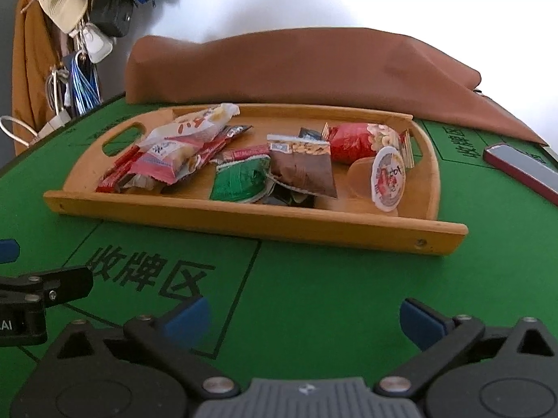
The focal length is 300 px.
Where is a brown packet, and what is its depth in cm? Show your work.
Position in the image: (308, 167)
Endpoints: (271, 165), (331, 167)
Span in the image = sqrt((331 - 271)^2 + (167 - 165)^2) = 60 px
Actual span: about 4.6 cm
Distance = focal length * actual span / span in the image = 300 * 4.6 / 60 = 23.0 cm
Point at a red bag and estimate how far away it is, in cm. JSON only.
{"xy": [352, 141], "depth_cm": 25.6}
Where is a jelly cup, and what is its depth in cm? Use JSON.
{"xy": [387, 180], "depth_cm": 21.5}
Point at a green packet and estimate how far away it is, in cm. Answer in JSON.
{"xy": [237, 178], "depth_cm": 22.6}
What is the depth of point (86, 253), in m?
0.20
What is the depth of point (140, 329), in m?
0.08
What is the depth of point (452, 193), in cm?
27.0
